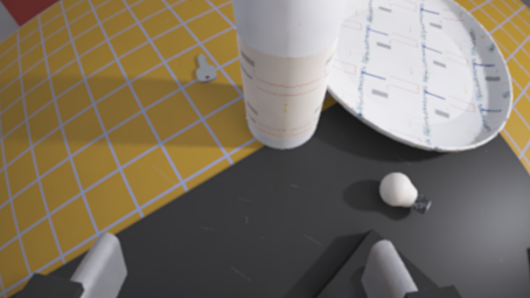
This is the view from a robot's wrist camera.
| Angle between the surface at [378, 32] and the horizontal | 0° |
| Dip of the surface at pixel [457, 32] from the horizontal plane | 21° |
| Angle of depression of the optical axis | 65° |
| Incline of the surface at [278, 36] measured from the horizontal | 90° |
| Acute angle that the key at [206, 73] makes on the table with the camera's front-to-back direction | 16° |
